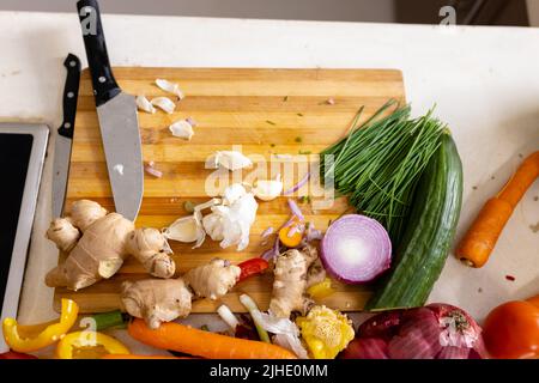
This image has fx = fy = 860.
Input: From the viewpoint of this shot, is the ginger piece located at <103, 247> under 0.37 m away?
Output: Nope.
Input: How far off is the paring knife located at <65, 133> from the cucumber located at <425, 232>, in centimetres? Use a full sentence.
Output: Measured in 3D, the distance from the cucumber located at <425, 232> to the paring knife located at <65, 133> is 42.8 cm.
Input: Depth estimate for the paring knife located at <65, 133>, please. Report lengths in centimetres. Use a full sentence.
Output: Relative to the camera, the paring knife located at <65, 133> sits at a depth of 100.3 cm.
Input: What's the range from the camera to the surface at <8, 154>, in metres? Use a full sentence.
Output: The camera is separated from the surface at <8, 154> by 0.988 m.
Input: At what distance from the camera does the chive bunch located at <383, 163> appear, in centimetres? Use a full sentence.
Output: The distance from the camera to the chive bunch located at <383, 163> is 98.5 cm.
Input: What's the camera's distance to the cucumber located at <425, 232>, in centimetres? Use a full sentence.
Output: The distance from the camera to the cucumber located at <425, 232> is 92.5 cm.
